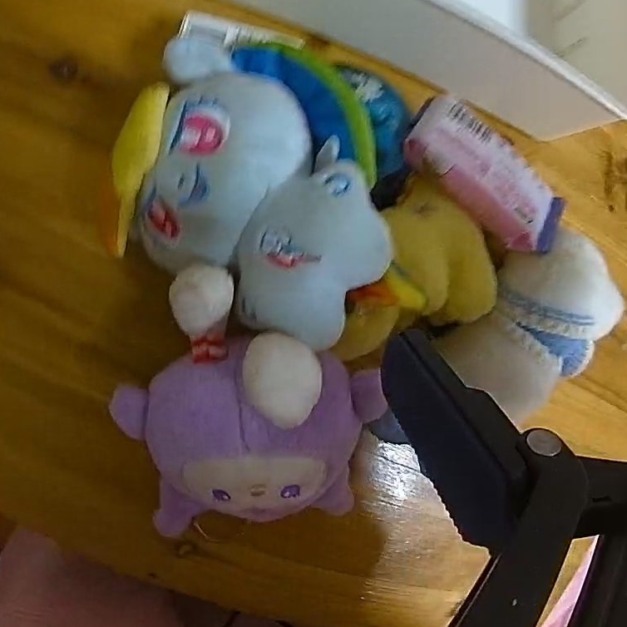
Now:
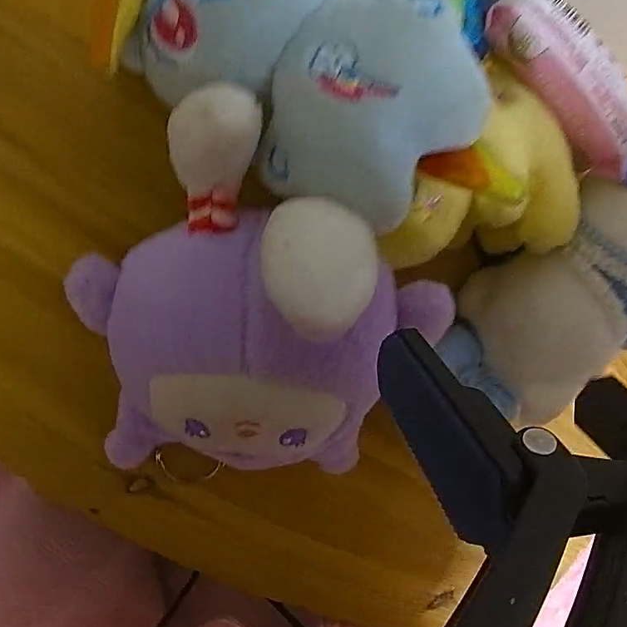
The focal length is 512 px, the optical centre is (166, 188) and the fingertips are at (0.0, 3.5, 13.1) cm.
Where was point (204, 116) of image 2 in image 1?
[193, 288]
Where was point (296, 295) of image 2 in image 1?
[270, 399]
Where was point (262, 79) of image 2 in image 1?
[230, 254]
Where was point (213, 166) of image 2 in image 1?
[204, 320]
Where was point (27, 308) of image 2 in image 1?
[79, 427]
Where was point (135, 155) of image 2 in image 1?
[147, 305]
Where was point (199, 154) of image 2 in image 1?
[193, 314]
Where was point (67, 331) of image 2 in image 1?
[114, 440]
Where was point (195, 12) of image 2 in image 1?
[176, 213]
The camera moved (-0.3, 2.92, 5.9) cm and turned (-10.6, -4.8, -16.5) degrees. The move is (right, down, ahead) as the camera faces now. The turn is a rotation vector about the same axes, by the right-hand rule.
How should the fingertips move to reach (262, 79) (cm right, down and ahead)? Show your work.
In image 1: (230, 254)
Lens distortion: small
Corrected for the turn = (230, 254) rotated by (10.6, 4.8, 16.5) degrees = (265, 182)
Parallax in y = 182 − 79 = 103 px
Pixels from centre = 182 − 188 = -6 px
Depth = (focal length × move down − pixels from centre × move ahead) ÷ parallax = (512 × 2.92 − (-6) × 5.9) ÷ 103 = (1495.04 − (-35.4)) ÷ 103 = 1530.44 ÷ 103 = 14.9 cm
Right of the camera = (x − centre x) × depth ÷ focal length = (262 − 166) × 14.9 ÷ 512 = 2.8 cm
Down from the camera = (y − centre y) × depth ÷ focal length = (79 − 188) × 14.9 ÷ 512 = -3.2 cm
Offset = (right, down, depth) − fingertips = (2.8, -3.2, 14.9) − (0.0, 3.5, 13.1) = (2.8, -6.7, 1.8) cm
If I closed now, would that point be between the fingertips? no
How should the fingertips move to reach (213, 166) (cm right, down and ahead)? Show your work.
In image 1: (204, 320)
Lens distortion: too large to triangulate
Depth ≈ 13.9 cm
Right of the camera = (x − centre x) × depth ÷ focal length = (213 − 166) × 13.9 ÷ 512 = 1.3 cm
Down from the camera = (y − centre y) × depth ÷ focal length = (166 − 188) × 13.9 ÷ 512 = -0.6 cm
Offset = (right, down, depth) − fingertips = (1.3, -0.6, 13.9) − (0.0, 3.5, 13.1) = (1.3, -4.1, 0.8) cm
If I closed now, would that point be between the fingertips? no
